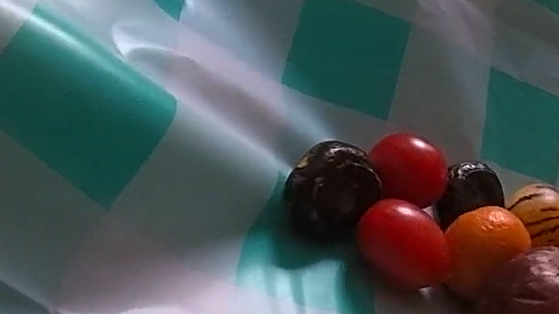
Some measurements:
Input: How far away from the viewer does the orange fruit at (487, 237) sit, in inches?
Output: 7.4 inches
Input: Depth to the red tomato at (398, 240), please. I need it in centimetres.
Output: 18.6 centimetres
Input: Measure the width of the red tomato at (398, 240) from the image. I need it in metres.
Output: 0.042 metres
